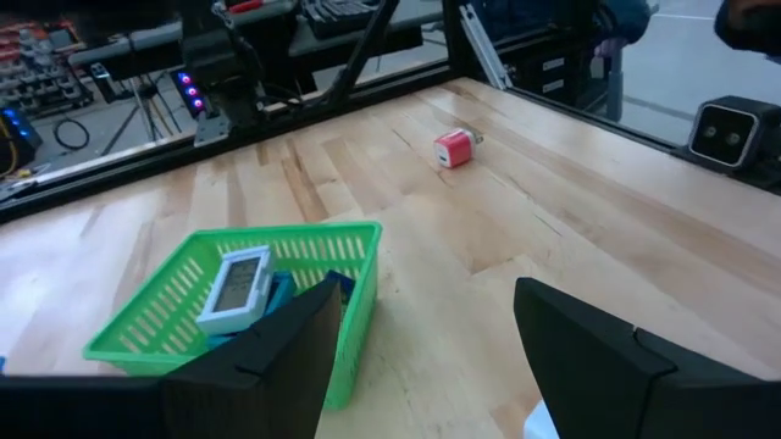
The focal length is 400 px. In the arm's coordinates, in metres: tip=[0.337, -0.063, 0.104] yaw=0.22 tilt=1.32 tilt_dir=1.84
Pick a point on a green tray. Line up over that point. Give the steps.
Green tray: pixel (244, 304)
Going straight down, the gripper lands: below the image
Error right in the image ≈ -0.115 m
Error up in the image ≈ 0.086 m
Image right, in the arm's axes = (cos(yaw), sin(yaw)) = (cos(0.22), sin(0.22)) = (0.976, 0.218)
Image up, in the arm's axes = (-sin(yaw), cos(yaw)) = (-0.218, 0.976)
Move = error right · image right + error up · image up = -0.115 · (0.976, 0.218) + 0.086 · (-0.218, 0.976) = (-0.131, 0.059) m
Target = tip + move = (0.337, -0.063) + (-0.131, 0.059) = (0.206, -0.004) m
Length of the move = √((-0.131)² + 0.059²) = 0.144 m
Already lined up (within 0.02 m)? 0.144 ≥ 0.02, so no
